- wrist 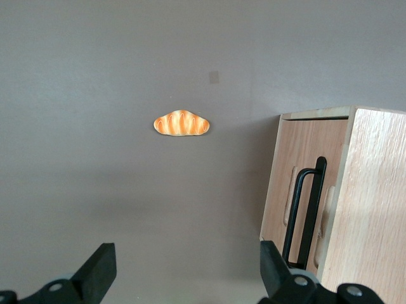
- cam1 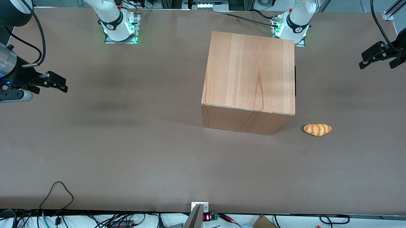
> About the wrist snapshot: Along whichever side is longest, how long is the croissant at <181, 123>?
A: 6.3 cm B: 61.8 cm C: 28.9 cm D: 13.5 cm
D
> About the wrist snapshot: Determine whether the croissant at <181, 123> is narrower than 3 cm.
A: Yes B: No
B
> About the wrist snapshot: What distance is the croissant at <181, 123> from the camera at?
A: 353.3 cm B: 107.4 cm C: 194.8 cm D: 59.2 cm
D
